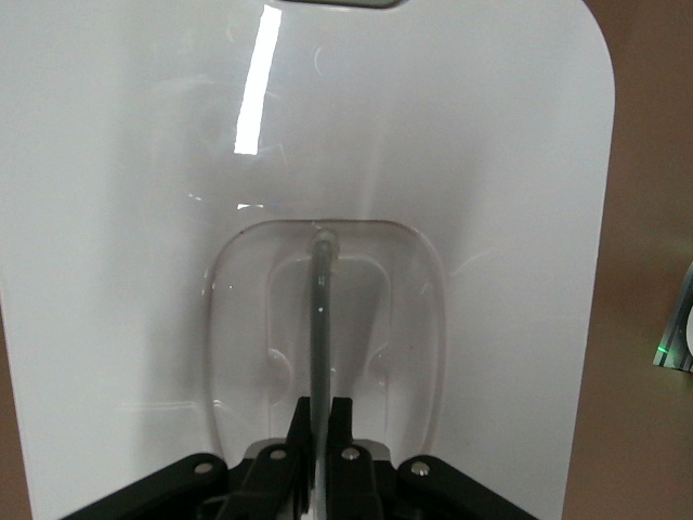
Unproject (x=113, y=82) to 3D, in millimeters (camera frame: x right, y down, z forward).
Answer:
(-92, -71, 162)

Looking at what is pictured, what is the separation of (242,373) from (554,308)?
0.16 meters

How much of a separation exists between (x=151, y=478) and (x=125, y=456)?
3.91 inches

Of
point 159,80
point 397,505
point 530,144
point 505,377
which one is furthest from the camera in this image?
point 505,377

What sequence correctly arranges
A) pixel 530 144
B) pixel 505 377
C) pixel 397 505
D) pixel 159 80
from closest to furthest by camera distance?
pixel 397 505 < pixel 159 80 < pixel 530 144 < pixel 505 377

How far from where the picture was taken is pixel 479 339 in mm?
211

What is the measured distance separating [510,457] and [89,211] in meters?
0.24

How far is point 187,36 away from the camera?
162 mm

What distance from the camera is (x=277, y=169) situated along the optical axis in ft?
0.61

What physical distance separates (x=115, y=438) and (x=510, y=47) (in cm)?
23.9

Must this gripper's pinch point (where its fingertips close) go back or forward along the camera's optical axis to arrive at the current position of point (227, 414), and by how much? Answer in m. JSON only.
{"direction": "forward", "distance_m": 0.036}

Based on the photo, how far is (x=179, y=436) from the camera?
0.20 m

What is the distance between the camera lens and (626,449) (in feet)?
1.69

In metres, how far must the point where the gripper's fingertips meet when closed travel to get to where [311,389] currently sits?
0.02

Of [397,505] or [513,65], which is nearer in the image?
[397,505]

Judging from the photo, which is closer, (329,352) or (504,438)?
(329,352)

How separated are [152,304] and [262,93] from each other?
0.10m

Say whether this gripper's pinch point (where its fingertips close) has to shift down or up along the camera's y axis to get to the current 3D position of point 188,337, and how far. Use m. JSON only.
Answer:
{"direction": "up", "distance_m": 0.029}

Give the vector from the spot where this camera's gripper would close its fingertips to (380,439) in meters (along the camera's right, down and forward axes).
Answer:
(0.026, 0.027, 0.049)

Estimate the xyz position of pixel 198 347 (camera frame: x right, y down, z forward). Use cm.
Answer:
(-7.0, 3.8, 19.5)

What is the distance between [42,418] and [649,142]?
1.810 ft

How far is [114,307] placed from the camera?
0.590 ft

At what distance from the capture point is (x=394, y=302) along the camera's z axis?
20.6 centimetres

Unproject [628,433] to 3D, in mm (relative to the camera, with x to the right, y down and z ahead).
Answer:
(343, 208, 511)

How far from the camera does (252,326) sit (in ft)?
0.64

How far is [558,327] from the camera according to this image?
21.3 cm
